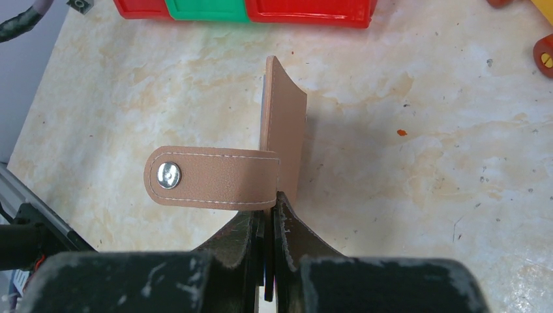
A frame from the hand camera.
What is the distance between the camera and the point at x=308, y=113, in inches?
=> 10 in or so.
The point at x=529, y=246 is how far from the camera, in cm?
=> The camera is 17 cm from the point at x=529, y=246.
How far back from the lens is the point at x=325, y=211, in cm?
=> About 23 cm.
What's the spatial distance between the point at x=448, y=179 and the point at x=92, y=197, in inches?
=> About 17 in apart.
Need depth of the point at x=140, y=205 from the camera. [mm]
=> Roughly 343 mm from the viewpoint.
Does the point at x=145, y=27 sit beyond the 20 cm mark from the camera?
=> Yes.
